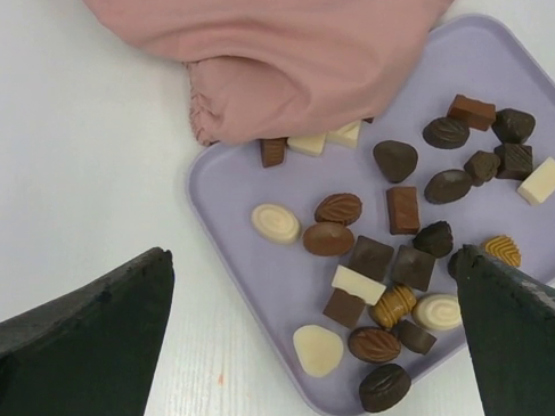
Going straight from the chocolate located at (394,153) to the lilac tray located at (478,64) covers 13 centimetres.
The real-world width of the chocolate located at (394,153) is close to 3 centimetres.
